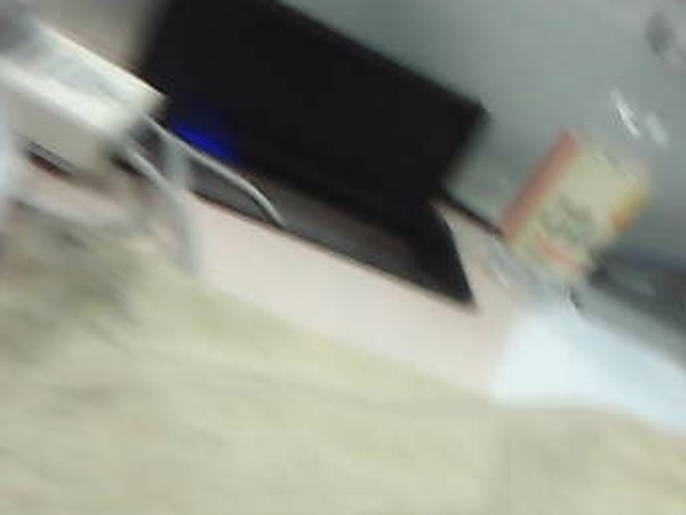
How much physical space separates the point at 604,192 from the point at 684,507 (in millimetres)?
220

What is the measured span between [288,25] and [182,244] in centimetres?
18.7

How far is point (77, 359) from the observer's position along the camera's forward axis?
0.343 metres

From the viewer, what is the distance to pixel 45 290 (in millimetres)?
373

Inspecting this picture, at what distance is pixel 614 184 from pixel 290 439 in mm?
343

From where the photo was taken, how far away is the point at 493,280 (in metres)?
0.613

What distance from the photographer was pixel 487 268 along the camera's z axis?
2.057 feet

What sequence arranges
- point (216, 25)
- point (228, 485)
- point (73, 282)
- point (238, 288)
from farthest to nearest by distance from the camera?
point (216, 25) → point (238, 288) → point (73, 282) → point (228, 485)

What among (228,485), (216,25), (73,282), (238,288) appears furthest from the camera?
(216,25)

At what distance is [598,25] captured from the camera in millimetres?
634

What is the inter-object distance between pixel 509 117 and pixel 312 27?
0.171 m

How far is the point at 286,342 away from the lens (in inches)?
16.22

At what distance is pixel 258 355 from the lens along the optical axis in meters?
0.394

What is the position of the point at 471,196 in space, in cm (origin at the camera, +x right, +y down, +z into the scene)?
(9.8, -4.6, 69.7)

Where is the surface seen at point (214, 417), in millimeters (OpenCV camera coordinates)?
(-45, 56, 318)

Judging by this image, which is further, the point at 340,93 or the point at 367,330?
the point at 340,93

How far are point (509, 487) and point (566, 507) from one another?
0.031 meters

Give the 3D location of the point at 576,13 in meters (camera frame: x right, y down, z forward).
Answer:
(0.156, -0.163, 0.628)

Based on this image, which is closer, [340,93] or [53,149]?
[53,149]

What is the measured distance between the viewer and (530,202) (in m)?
0.609

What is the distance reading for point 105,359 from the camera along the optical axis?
0.345 m

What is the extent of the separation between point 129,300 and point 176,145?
165 millimetres

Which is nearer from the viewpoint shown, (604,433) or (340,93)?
(604,433)
